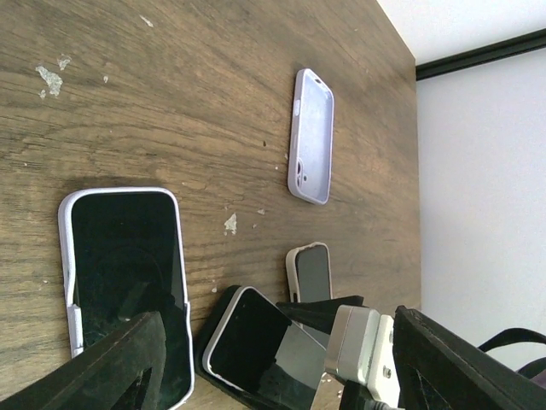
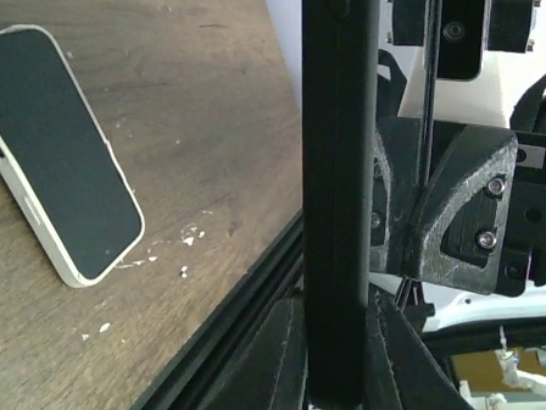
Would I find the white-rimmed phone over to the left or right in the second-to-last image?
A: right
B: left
B
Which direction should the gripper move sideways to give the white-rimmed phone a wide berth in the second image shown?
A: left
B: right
B
